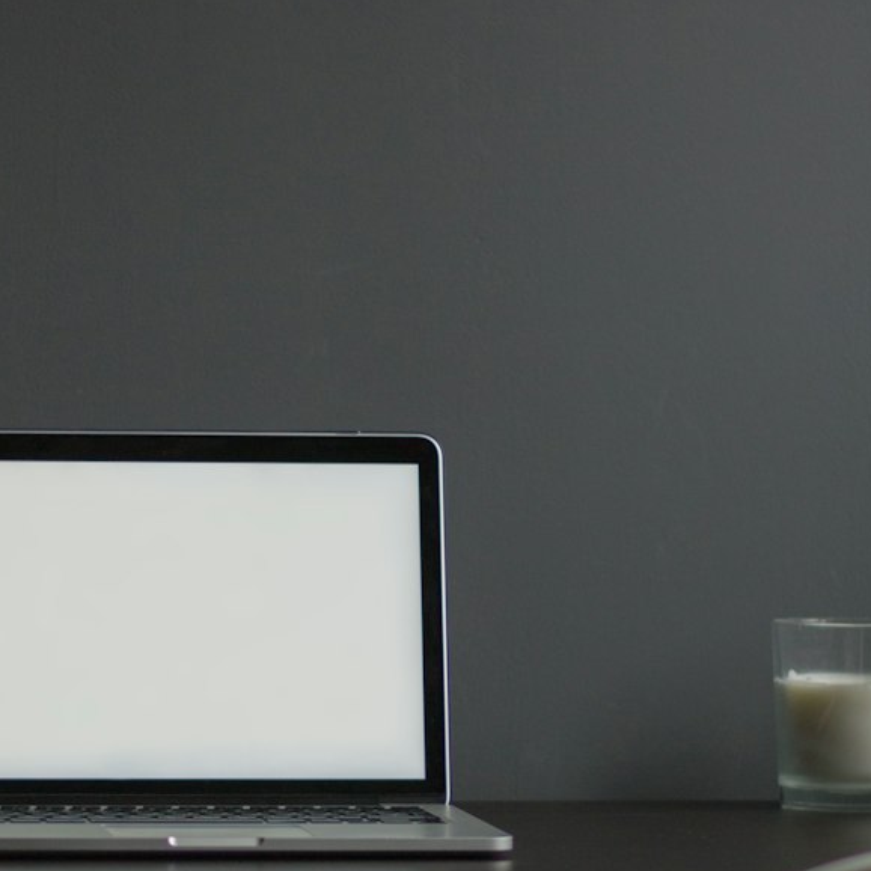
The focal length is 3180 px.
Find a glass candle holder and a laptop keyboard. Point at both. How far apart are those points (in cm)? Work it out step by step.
Glass candle holder: pixel (853, 712), depth ≈ 180.8 cm
Laptop keyboard: pixel (178, 812), depth ≈ 172.3 cm
Offset across the image ≈ 38.7 cm
Depth offset = 180.8 − 172.3 = 8.5 cm
Total distance = √(offset across the image² + depth offset²) = √(38.7² + 8.5²) = 39.6 cm
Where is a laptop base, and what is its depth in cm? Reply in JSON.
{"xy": [201, 834], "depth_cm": 163.3}
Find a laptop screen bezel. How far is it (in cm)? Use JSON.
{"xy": [166, 449], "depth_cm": 179.1}
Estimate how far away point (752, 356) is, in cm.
192.8
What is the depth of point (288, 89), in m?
1.90
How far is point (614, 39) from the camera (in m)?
1.91
